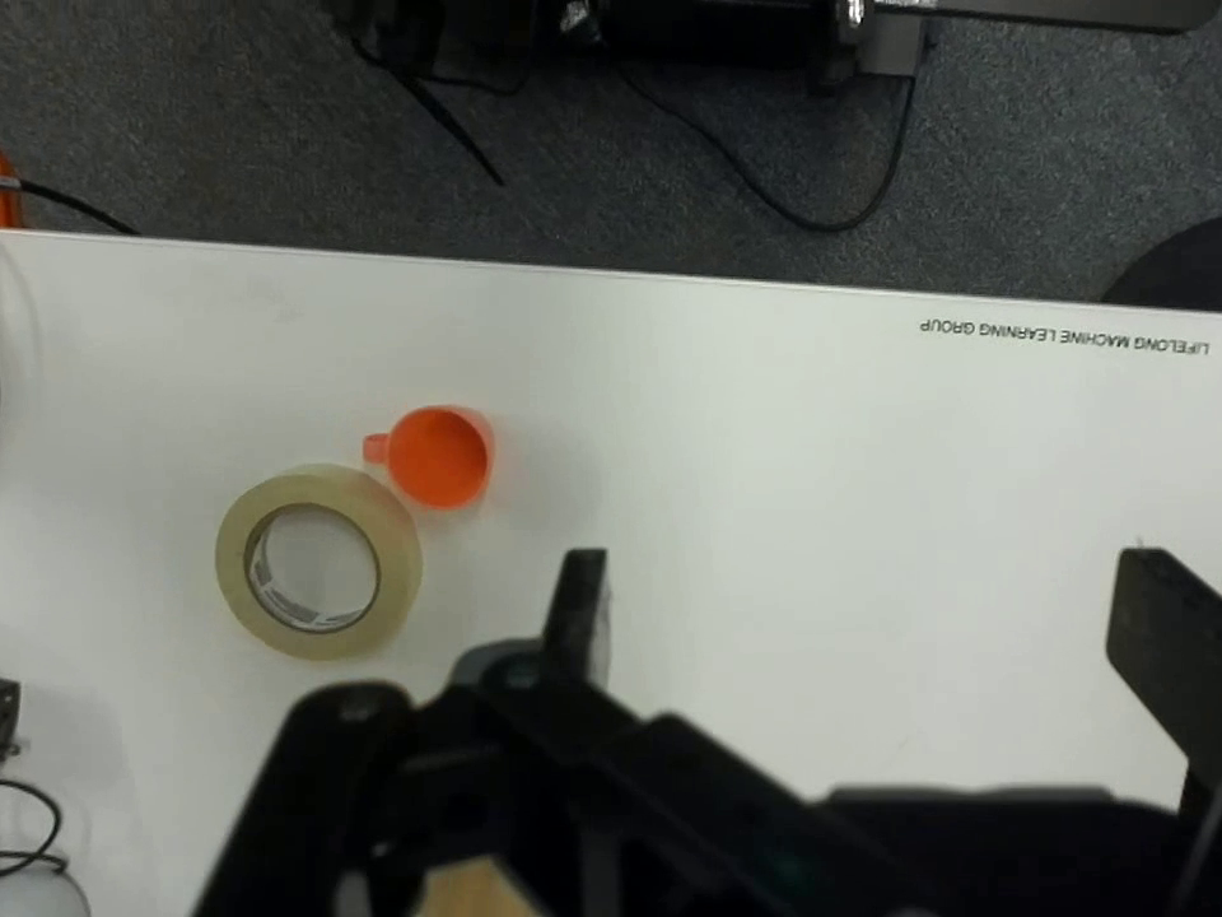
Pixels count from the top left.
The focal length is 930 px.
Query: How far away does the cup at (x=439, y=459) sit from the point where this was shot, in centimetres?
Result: About 53.6 centimetres.
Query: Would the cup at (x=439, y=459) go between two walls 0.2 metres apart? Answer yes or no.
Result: Yes.
